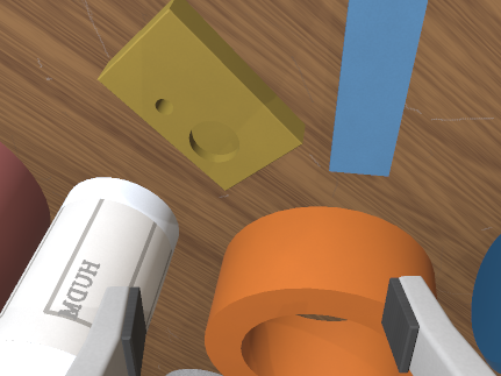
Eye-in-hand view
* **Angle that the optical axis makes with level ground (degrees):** 46 degrees
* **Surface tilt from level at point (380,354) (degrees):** 90 degrees
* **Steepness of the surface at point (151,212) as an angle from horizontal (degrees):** 89 degrees
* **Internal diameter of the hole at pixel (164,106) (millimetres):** 7 millimetres
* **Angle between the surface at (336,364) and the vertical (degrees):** 0 degrees
